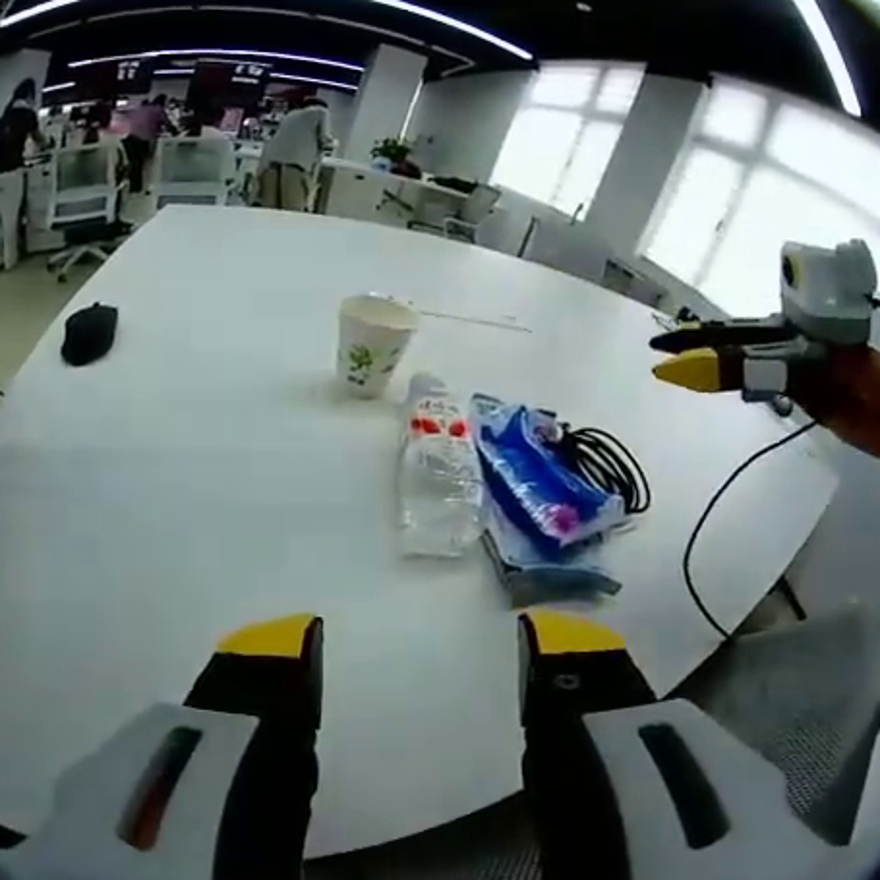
[request] If a push sent the black mouse sliding away from the white paper cup, which direction would it head from the camera's viewpoint, right or left? Format: JSON
[reply] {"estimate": "left"}
[request] Interpolating halfway from the white paper cup toward the black mouse, is the new point to the right or left of where you started? Format: JSON
[reply] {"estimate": "left"}
